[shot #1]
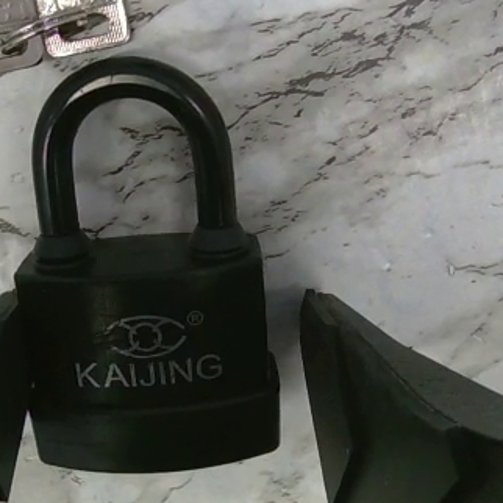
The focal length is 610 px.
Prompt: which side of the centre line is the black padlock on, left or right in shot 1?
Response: left

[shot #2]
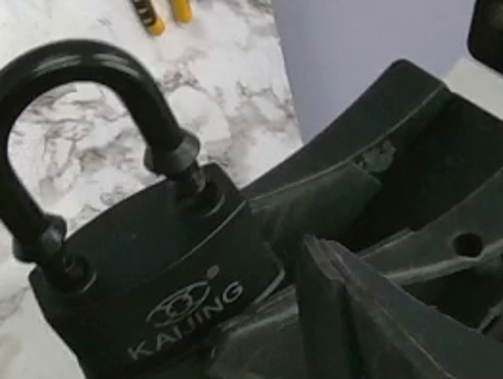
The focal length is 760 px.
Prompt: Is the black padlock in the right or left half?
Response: left

